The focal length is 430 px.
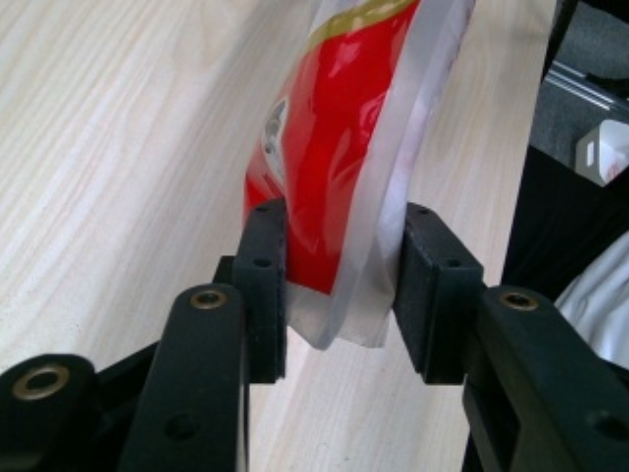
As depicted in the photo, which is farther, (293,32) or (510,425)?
(293,32)

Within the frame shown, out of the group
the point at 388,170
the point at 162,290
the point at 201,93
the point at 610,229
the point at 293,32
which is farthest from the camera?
the point at 610,229

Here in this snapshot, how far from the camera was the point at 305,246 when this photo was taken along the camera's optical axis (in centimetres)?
9.8

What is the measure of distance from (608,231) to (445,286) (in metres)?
0.41

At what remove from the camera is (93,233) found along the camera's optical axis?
246 mm

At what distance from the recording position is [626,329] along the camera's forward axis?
1.011ft

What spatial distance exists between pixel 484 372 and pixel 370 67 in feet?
0.21

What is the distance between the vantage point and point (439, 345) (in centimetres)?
8.6

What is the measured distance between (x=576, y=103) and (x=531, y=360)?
1422 millimetres

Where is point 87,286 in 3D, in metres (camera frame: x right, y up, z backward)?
(-0.127, -0.028, -0.236)

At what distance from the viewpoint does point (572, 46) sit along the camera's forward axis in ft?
4.20

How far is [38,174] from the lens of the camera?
249 mm

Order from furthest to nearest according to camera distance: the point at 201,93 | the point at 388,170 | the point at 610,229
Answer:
the point at 610,229 > the point at 201,93 > the point at 388,170

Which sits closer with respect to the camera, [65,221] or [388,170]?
[388,170]

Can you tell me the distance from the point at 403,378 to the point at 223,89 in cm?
22.2

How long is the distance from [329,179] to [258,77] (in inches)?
9.18

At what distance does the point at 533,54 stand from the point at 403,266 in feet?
1.16

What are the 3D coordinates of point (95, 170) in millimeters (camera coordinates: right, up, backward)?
(-133, 40, -257)

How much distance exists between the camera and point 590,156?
1.09 meters

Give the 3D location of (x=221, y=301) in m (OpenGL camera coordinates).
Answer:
(-0.017, -0.012, -0.075)

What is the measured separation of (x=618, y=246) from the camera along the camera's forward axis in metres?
0.38

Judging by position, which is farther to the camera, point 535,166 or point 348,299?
point 535,166

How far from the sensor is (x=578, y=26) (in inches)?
51.60
